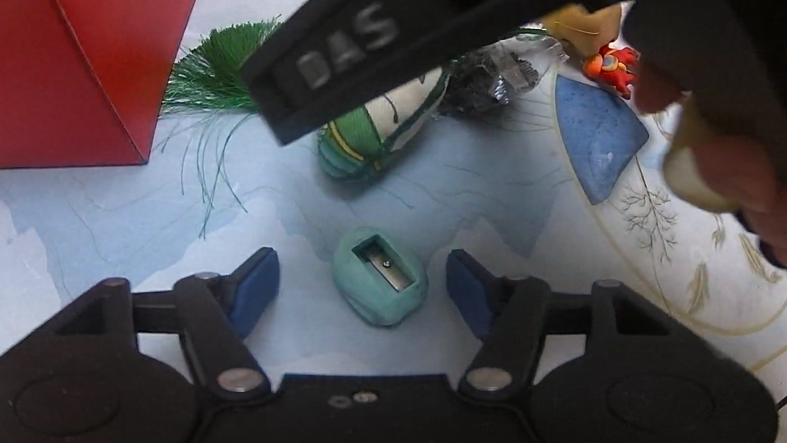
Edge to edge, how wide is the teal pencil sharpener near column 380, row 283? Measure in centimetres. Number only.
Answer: 3.8
